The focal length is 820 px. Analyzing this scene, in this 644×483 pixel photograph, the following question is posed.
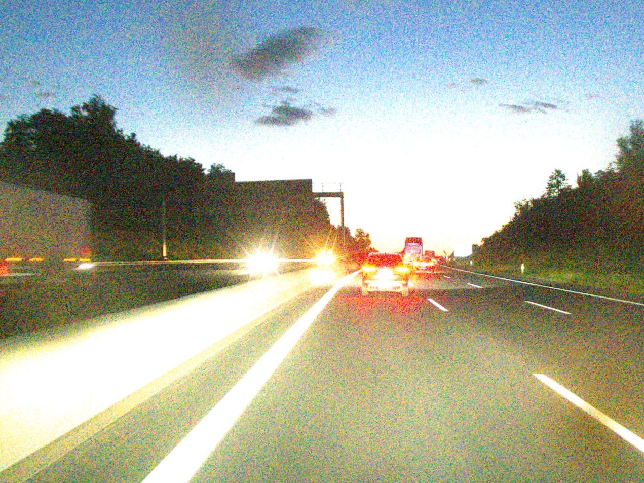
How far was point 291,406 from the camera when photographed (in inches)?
334

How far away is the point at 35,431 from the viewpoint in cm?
639

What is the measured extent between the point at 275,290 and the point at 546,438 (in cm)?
1752

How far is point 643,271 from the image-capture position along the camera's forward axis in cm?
4702

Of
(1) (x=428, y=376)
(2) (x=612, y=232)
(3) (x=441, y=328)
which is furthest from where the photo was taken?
(2) (x=612, y=232)

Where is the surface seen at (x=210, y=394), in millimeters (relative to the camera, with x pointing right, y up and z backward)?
(-1232, -1611, -9137)

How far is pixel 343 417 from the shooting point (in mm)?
7899

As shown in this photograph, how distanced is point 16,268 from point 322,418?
29.6m

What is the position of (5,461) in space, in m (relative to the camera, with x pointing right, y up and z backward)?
(-2.15, -1.43, -5.72)

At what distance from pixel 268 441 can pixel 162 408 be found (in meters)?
1.84

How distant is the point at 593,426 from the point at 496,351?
587 centimetres

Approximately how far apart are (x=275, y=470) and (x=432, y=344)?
28.5ft

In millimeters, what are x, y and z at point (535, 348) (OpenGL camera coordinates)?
(3633, -1743, -13705)

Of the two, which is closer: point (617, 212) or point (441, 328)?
point (441, 328)

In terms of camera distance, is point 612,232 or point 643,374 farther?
point 612,232

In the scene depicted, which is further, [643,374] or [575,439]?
[643,374]

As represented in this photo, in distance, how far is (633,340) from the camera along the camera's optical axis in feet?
51.1

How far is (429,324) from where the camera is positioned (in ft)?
61.4

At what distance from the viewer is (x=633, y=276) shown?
1719 inches

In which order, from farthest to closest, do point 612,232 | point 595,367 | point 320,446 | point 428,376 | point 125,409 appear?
point 612,232 > point 595,367 > point 428,376 > point 125,409 > point 320,446

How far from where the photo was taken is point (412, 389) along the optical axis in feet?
31.0

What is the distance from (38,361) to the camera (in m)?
6.82

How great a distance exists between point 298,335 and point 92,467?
9.72 m
